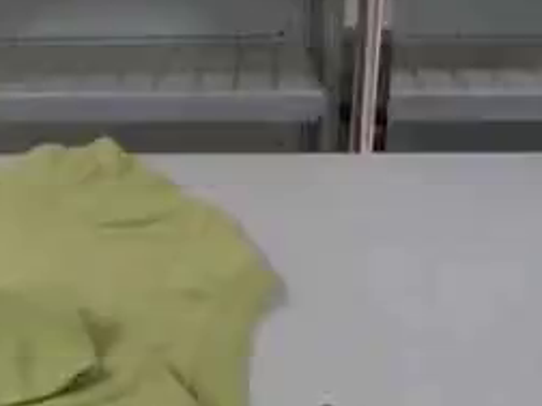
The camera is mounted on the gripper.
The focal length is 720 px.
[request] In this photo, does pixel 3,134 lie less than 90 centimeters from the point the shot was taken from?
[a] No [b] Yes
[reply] [a] No
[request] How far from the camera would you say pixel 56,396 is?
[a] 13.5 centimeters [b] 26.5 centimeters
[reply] [b] 26.5 centimeters
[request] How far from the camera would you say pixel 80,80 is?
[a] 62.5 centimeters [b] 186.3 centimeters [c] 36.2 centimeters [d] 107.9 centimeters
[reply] [d] 107.9 centimeters
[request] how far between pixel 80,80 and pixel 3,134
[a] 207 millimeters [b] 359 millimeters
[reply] [b] 359 millimeters
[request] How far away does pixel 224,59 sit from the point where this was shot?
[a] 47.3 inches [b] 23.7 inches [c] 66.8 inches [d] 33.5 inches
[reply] [a] 47.3 inches
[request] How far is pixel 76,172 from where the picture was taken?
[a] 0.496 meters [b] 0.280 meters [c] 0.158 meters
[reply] [a] 0.496 meters
